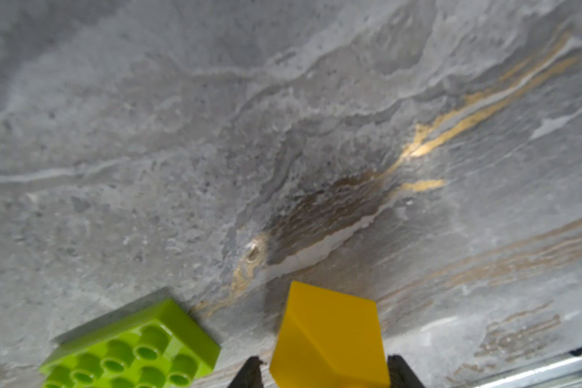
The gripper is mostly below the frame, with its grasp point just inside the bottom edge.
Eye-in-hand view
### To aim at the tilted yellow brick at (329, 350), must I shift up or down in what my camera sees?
up

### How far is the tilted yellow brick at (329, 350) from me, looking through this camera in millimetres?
about 76 mm

